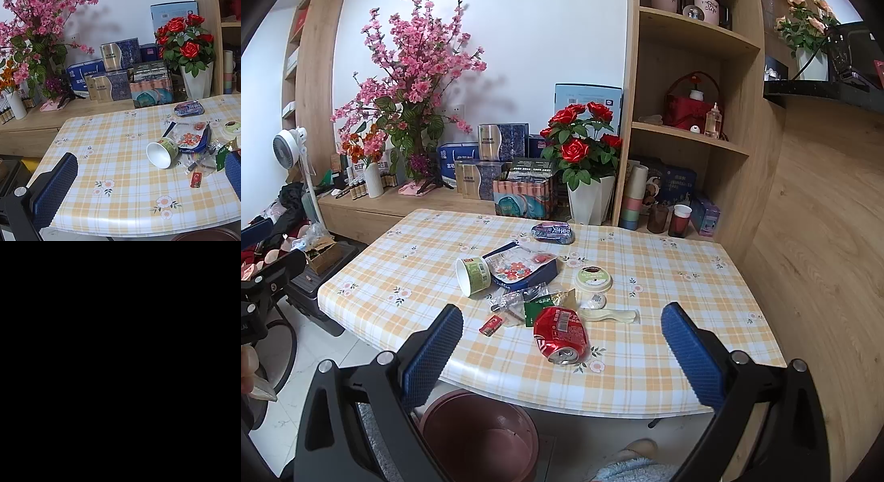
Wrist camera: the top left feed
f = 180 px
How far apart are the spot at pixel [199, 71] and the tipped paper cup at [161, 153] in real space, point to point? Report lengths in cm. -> Around 45.4 cm.
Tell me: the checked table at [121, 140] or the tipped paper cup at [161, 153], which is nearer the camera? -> The tipped paper cup is nearer.
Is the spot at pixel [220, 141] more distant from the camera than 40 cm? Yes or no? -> Yes
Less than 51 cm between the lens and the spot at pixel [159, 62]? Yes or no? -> No
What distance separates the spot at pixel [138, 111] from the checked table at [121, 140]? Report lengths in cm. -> Straight line: 21.0 cm.
